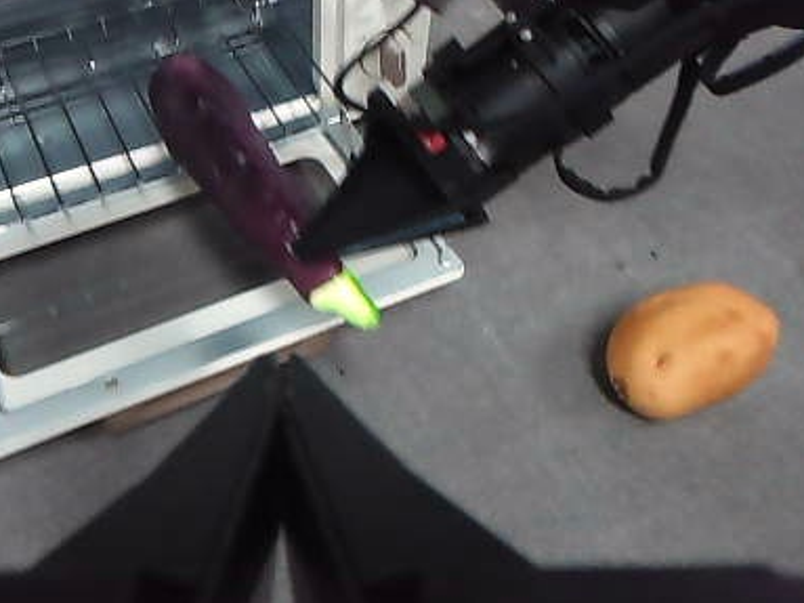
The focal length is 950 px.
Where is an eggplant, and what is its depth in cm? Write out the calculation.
Pixel: (231, 169)
Edges: (228, 219), (293, 176)
Size in pixels = sqrt((293 - 228)**2 + (219 - 176)**2) = 78 px
Physical size ~ 4.2 cm
Depth = focal length * physical size / size in pixels = 950 * 4.2 / 78 = 51.2 cm
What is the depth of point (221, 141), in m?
0.514
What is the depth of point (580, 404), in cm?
53.0
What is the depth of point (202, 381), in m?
0.540
